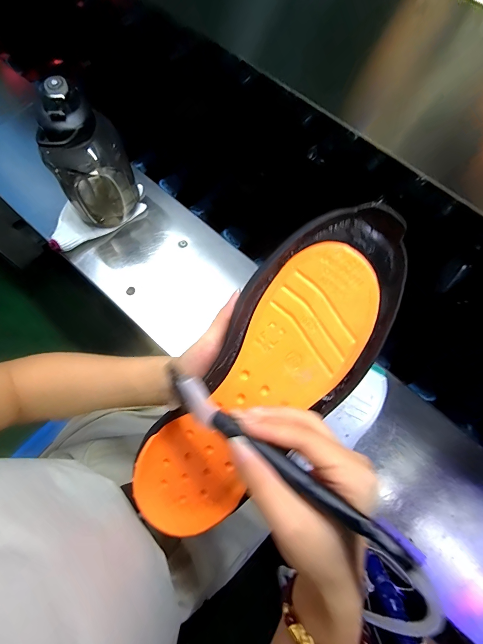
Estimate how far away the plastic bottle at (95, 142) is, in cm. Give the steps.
Edge pixels: (38, 83), (128, 219)
Actual size ≈ 27.6 cm
Size in pixels = sqrt((128 - 38)^2 + (219 - 83)^2) = 163 px
Focal length ≈ 310 px
Depth = focal length * actual size / size in pixels = 310 * 27.6 / 163 = 52.5 cm
